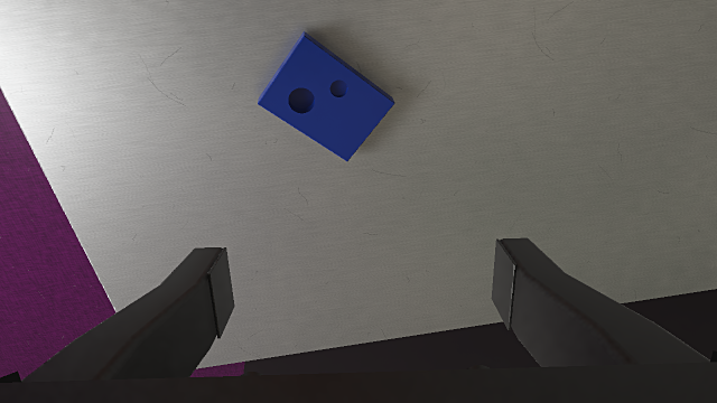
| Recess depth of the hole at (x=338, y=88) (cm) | 0.3 |
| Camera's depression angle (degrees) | 58 |
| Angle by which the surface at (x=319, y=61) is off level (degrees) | 0 |
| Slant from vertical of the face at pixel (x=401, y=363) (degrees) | 0 |
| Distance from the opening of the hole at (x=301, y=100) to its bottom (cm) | 0.8 |
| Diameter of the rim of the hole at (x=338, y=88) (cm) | 1.0 |
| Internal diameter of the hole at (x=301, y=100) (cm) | 1.5 |
